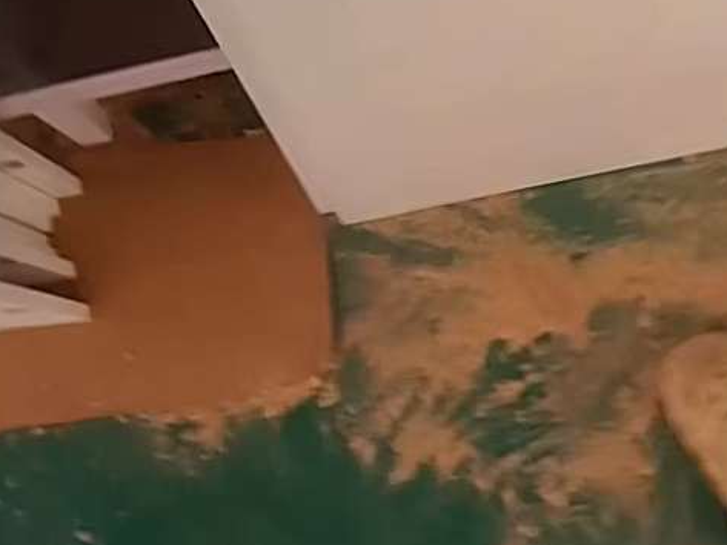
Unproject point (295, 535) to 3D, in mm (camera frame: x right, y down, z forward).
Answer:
(-79, 297, 984)

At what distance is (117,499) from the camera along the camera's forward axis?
0.98 m

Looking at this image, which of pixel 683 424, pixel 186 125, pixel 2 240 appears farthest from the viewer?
pixel 186 125

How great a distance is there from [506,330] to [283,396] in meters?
0.26

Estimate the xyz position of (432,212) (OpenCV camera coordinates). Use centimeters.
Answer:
(7.7, -6.9, 99.9)

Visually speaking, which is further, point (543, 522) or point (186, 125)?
point (186, 125)

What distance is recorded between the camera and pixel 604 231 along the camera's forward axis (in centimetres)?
98.4

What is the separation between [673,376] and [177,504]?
1.820ft

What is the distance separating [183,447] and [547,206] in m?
0.50

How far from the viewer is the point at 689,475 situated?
3.173 feet

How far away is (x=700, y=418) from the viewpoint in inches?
36.00

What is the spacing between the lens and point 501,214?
0.99 metres

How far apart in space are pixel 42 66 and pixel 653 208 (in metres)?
0.70

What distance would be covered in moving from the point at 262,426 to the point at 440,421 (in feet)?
0.66

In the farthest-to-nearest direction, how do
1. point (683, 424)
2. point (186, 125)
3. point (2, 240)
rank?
1. point (186, 125)
2. point (683, 424)
3. point (2, 240)

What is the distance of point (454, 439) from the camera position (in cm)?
97.4

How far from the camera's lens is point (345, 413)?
3.229ft

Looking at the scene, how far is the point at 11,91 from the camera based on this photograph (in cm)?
89.2

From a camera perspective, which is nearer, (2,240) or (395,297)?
(2,240)

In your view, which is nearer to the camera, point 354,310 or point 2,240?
point 2,240

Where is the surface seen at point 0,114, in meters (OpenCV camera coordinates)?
(-0.384, -0.167, 0.863)

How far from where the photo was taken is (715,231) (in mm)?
981

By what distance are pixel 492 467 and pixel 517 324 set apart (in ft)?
0.52
